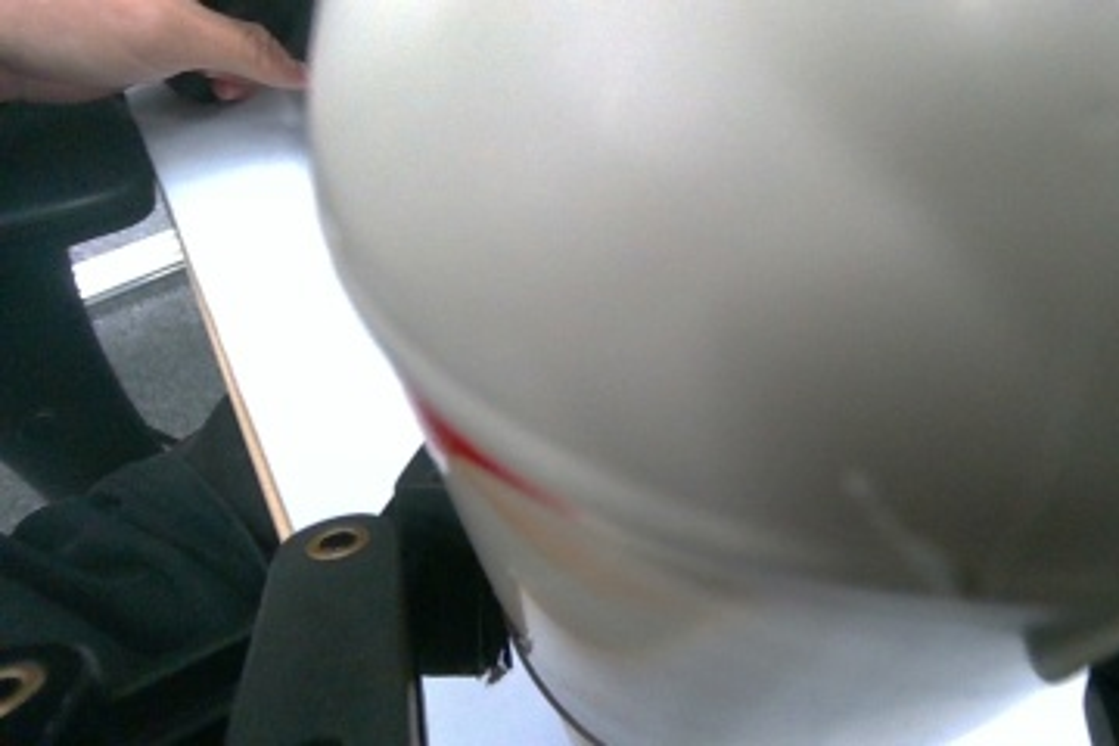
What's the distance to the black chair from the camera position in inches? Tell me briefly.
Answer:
Estimated at 11.1 inches.
